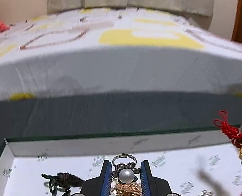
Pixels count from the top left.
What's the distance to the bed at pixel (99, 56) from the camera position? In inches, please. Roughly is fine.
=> approximately 14 inches
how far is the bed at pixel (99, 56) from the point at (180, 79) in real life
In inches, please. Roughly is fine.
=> approximately 7 inches
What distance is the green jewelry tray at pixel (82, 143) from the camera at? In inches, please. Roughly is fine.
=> approximately 8 inches
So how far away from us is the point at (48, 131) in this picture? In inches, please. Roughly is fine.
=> approximately 10 inches
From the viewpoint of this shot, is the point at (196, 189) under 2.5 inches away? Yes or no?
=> no
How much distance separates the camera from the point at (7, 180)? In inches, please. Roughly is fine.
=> approximately 6 inches
